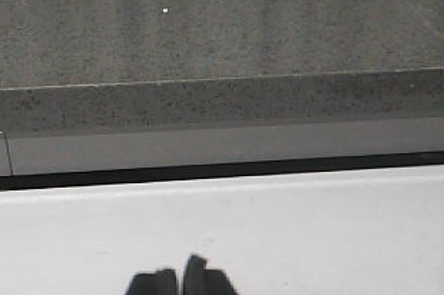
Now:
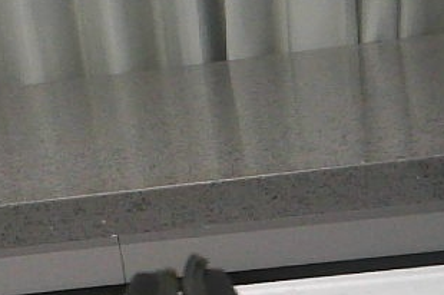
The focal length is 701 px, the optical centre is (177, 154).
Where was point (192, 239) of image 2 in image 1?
[81, 138]
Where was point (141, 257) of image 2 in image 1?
[28, 152]
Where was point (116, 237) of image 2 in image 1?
[2, 133]
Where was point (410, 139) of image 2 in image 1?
[308, 47]
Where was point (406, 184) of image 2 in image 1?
[299, 98]
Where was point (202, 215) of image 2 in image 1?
[94, 117]
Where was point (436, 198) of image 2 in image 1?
[325, 112]
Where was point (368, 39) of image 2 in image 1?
out of view
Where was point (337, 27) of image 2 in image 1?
out of view
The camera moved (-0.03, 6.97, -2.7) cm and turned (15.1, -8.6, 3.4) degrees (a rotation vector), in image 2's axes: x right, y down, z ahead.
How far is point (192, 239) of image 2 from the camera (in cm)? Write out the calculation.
Match in image 1: (81, 138)
Lens distortion: small
Without the rotation = (81, 138) rotated by (-15.1, 8.6, -3.4) degrees = (191, 328)
Parallax in y = 328 − 239 = 89 px
Pixels from centre = 328 − 154 = 174 px
Depth = (focal length × move down − pixels from centre × move ahead) / parallax = (701 × 6.97 − 174 × (-2.7)) / 89 = (4885.97 − (-469.8)) / 89 = 5355.77 / 89 = 60.2 cm
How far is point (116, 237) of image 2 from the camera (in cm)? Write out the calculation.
Match in image 1: (2, 133)
Lens distortion: small
Without the rotation = (2, 133) rotated by (-15.1, 8.6, -3.4) degrees = (112, 327)
Parallax in y = 327 − 237 = 90 px
Pixels from centre = 327 − 154 = 173 px
Depth = (focal length × move down − pixels from centre × move ahead) / parallax = (701 × 6.97 − 173 × (-2.7)) / 90 = (4885.97 − (-467.1)) / 90 = 5353.07 / 90 = 59.5 cm
